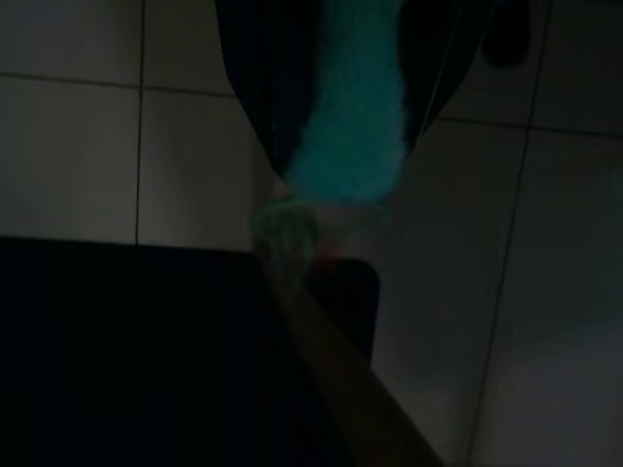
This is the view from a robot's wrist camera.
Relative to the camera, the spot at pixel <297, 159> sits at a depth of 8.1 cm.
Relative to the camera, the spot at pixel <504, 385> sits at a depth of 83.8 cm.
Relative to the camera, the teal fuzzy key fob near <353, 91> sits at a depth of 6.9 cm.
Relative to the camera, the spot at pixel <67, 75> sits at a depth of 65.4 cm.
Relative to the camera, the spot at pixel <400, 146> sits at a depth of 7.8 cm.
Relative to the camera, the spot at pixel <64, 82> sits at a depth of 65.5 cm.
